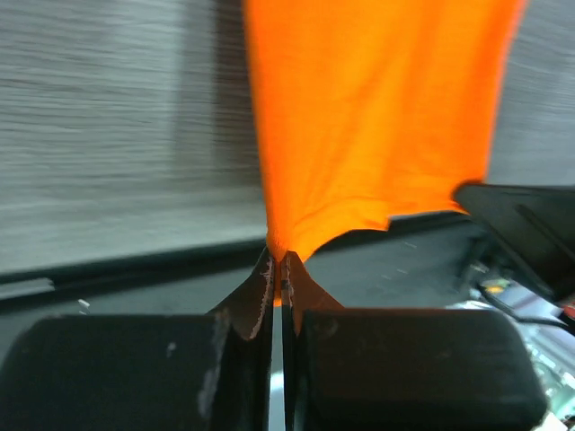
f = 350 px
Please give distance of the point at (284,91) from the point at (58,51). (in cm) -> 8.4
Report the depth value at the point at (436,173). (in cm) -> 22.3
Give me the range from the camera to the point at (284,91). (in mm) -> 155
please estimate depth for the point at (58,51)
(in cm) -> 11.4
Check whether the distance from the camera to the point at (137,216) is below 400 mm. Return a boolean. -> true
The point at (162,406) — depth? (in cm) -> 2.9
